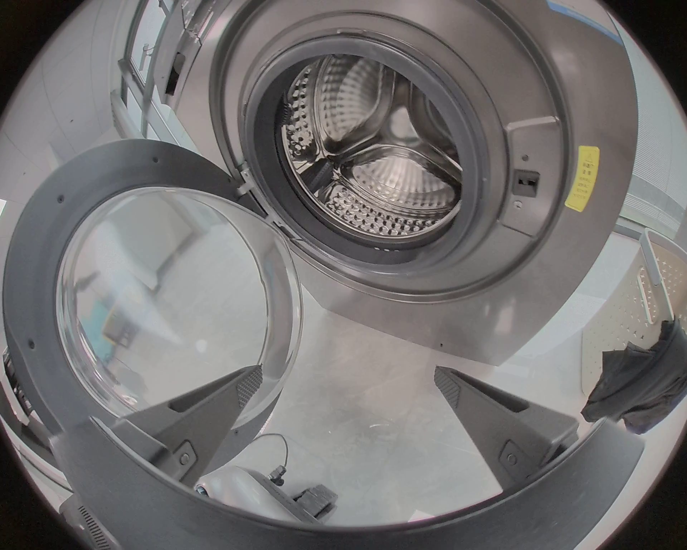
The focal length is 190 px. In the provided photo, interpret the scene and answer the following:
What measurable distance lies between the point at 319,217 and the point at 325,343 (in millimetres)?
419

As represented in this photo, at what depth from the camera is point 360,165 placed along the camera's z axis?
0.48 meters

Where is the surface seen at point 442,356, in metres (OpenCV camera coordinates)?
(0.261, 0.217, 0.438)

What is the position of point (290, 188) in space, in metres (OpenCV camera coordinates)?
(-0.096, -0.155, 0.308)

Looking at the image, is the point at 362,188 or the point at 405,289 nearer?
the point at 405,289

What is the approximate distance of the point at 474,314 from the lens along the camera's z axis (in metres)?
0.25

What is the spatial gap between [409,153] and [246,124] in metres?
0.36

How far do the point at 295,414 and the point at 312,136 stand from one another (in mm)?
806

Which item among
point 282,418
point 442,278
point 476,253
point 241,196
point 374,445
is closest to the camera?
point 476,253

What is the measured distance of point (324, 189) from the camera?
488 millimetres

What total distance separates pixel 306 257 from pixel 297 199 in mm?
125

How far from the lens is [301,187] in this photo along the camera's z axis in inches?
13.18

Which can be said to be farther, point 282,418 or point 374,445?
point 282,418

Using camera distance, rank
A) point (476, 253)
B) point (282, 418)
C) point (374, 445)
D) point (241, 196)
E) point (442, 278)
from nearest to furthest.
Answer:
point (476, 253) → point (442, 278) → point (241, 196) → point (374, 445) → point (282, 418)

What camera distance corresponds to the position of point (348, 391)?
0.47 metres

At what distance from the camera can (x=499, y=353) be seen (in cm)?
29.1

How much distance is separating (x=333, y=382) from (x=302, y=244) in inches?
15.95

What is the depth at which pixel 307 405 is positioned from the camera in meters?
0.48

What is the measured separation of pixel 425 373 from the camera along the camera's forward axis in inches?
16.84

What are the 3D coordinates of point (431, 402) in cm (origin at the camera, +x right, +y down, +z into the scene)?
(21.3, 31.2, 37.6)

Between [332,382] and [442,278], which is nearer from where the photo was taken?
[442,278]

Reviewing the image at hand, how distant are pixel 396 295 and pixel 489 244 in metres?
0.19

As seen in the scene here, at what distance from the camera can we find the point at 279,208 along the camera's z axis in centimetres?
30.3
